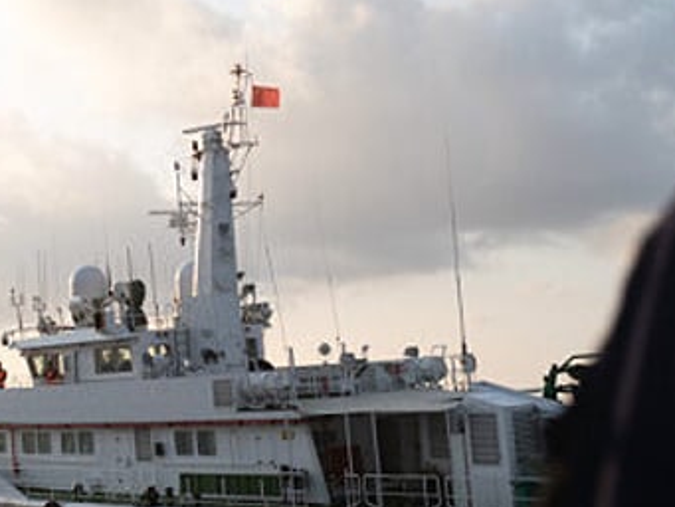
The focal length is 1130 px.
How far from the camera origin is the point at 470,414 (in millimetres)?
19930

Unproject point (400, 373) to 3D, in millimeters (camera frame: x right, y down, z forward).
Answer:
(1219, 2398, 22769)

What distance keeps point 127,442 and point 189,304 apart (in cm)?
356

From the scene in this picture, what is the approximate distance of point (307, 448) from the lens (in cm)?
2188

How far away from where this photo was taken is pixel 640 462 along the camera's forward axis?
2.72ft

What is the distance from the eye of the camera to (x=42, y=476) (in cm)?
2617

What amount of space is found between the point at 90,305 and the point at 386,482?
8.93 meters

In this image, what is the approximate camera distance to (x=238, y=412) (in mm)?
22466

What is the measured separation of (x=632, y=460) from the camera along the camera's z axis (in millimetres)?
831

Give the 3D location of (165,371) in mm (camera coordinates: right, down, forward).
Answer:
(-3897, 2669, 25156)

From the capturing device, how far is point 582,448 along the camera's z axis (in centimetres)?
90

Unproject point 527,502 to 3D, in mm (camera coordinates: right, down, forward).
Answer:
(3159, 4212, 19534)

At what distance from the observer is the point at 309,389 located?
2226 centimetres

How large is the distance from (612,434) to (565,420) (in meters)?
0.14

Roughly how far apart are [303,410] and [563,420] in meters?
20.8

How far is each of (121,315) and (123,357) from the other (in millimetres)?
1117

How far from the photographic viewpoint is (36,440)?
86.4 feet
